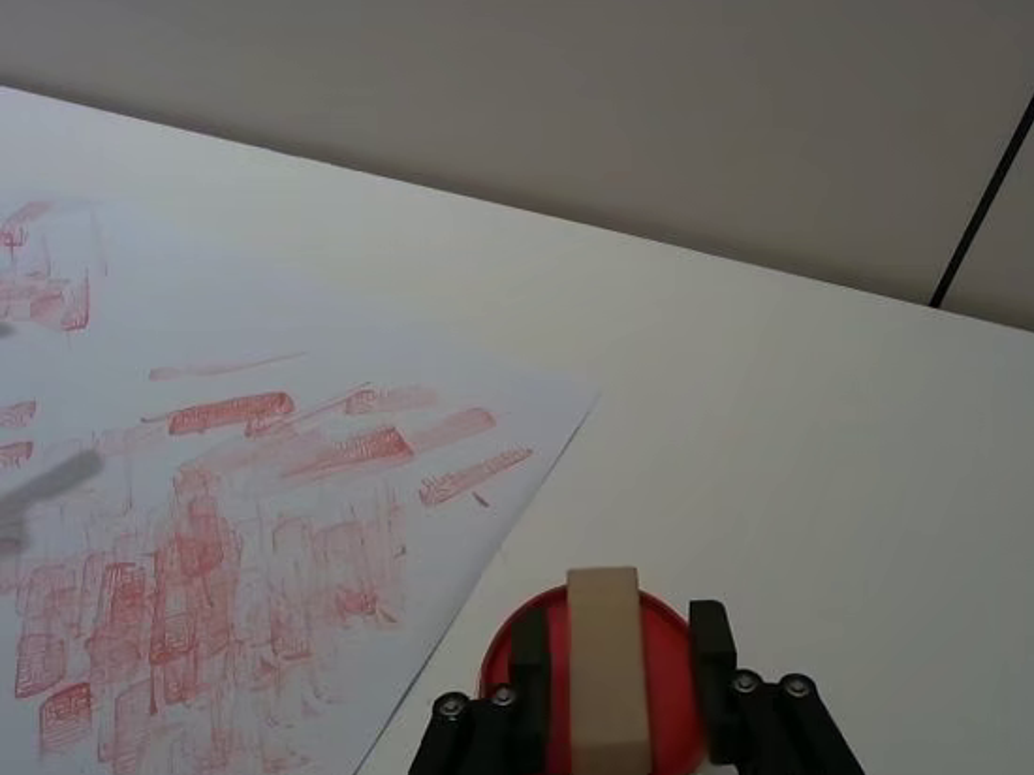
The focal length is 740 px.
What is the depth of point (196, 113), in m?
0.407
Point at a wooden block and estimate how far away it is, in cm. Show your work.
Pixel: (606, 674)
Edges: (570, 677), (645, 673)
Span in pixels = √((645 - 570)² + (677 - 673)²) = 75 px
Physical span ≈ 1.6 cm
Distance from the camera = focal length × physical span / span in pixels = 740 × 1.6 / 75 = 15.8 cm
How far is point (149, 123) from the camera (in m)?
0.381
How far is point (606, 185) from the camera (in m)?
0.345
